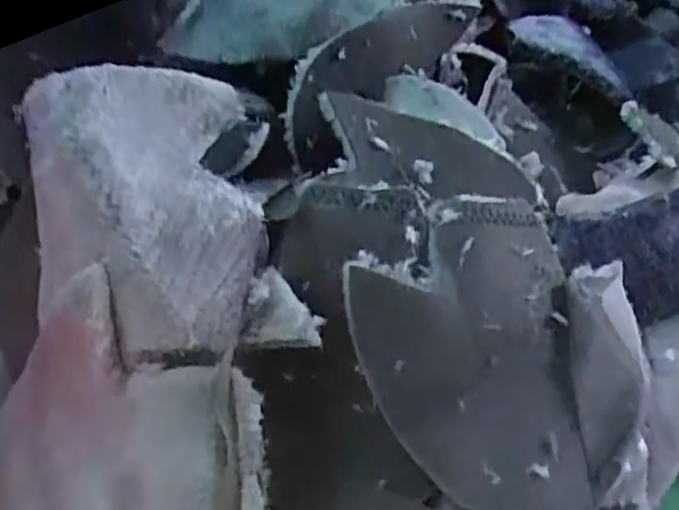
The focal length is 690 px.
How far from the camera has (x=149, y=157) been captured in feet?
1.317

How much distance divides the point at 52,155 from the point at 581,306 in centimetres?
35.0

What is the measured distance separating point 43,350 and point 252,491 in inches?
6.25

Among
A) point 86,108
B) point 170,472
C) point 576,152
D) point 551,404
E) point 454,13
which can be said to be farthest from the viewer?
point 576,152

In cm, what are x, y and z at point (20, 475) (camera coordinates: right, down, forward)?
(-18.0, 12.4, 39.0)

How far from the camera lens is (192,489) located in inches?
13.28

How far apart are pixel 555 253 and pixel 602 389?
0.096 meters

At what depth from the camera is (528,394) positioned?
44.5 cm

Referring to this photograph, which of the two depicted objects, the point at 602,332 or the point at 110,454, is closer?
the point at 110,454

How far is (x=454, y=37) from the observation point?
0.624m

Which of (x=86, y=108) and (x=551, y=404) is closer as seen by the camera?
(x=86, y=108)

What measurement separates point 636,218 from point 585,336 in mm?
127

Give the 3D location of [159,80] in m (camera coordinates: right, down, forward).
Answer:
(-0.107, -0.103, 0.410)

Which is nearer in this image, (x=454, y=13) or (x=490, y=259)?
(x=490, y=259)

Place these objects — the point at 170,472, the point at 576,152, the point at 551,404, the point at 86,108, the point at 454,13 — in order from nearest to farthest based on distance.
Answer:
1. the point at 170,472
2. the point at 86,108
3. the point at 551,404
4. the point at 454,13
5. the point at 576,152

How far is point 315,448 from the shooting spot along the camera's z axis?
0.419m

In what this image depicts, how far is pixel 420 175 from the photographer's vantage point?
1.657 ft

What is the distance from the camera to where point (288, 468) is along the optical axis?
0.411m

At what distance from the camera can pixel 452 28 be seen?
2.033ft

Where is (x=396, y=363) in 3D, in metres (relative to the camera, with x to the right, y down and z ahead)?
(0.036, 0.067, 0.430)

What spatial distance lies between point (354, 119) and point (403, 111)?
0.049 meters

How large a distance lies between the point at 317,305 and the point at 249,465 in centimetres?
12.8

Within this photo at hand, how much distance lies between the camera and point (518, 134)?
654 millimetres
